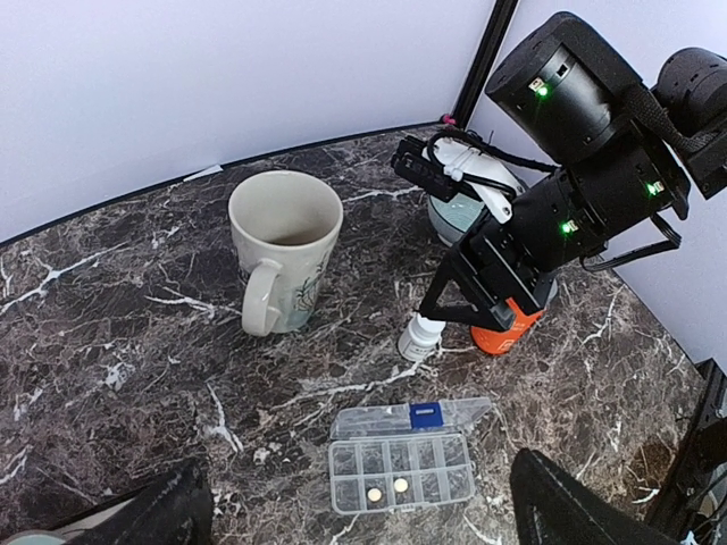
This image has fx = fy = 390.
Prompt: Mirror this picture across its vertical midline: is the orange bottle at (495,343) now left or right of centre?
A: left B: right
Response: A

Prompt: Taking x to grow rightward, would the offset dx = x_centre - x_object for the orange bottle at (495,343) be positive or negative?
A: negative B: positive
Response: A

